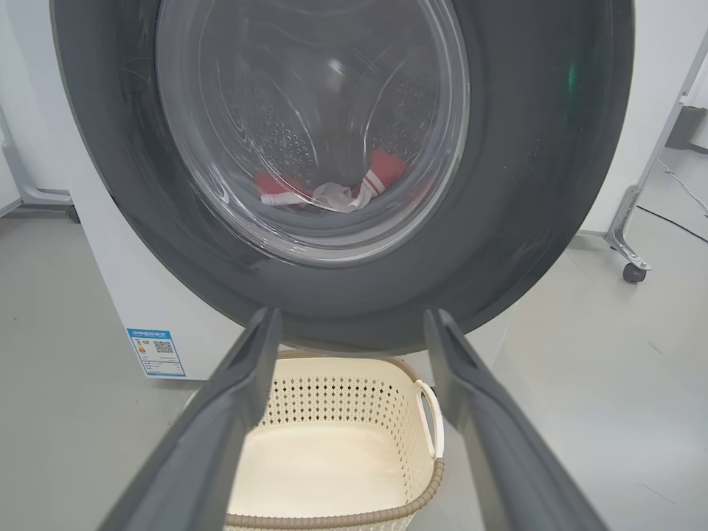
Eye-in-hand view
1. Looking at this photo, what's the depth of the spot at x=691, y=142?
264.3 cm
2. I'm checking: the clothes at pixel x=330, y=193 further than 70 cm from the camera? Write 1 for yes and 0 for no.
0
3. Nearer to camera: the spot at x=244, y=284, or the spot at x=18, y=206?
The spot at x=244, y=284
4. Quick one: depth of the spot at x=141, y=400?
59.4 cm
